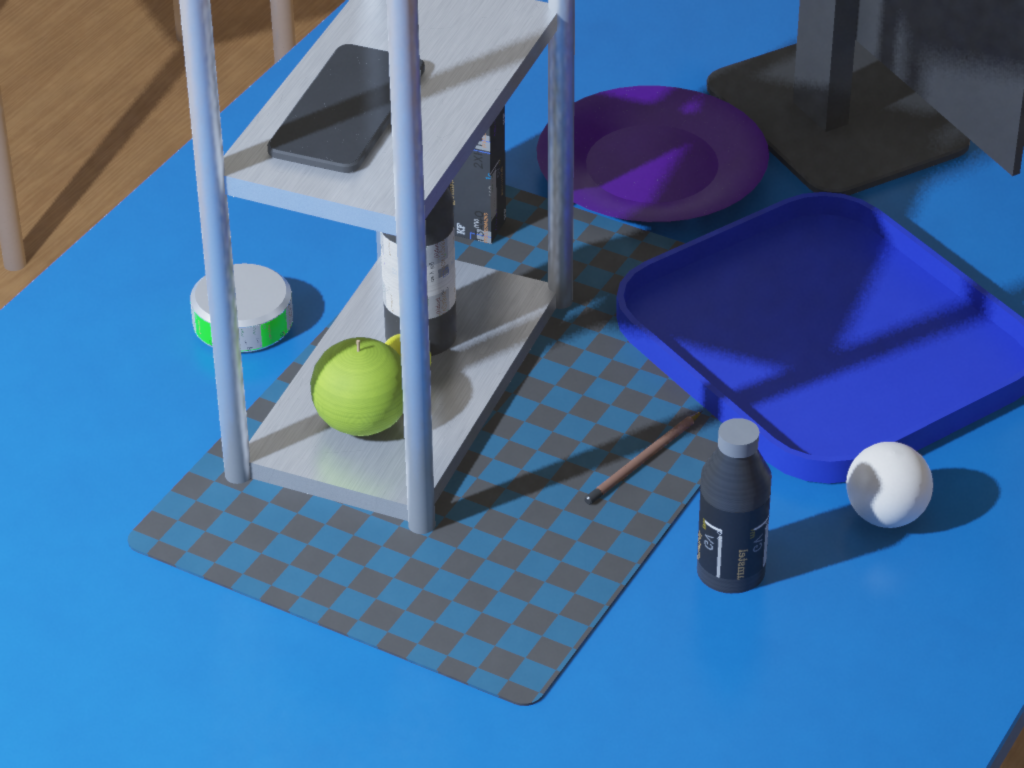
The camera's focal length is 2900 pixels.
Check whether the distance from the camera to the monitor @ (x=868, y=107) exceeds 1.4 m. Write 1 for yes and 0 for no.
1
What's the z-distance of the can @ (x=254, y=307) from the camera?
approx. 2.43 m
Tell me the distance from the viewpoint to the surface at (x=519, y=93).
approx. 2.73 m
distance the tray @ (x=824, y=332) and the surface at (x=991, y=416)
approx. 0.16 m
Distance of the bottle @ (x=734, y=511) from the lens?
approx. 2.16 m
